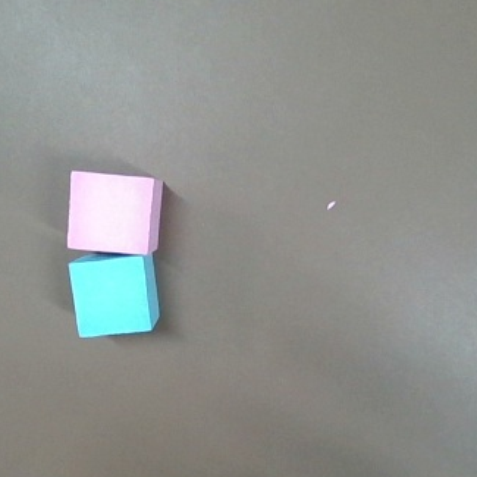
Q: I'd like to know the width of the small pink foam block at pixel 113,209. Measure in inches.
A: Somewhere near 2.7 inches.
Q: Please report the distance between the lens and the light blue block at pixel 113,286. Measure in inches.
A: It's roughly 17.7 inches from the lens.
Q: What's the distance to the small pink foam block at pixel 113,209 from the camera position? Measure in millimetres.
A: It's 437 millimetres away.
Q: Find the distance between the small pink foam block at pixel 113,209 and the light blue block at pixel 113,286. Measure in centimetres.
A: 6.0 centimetres or so.
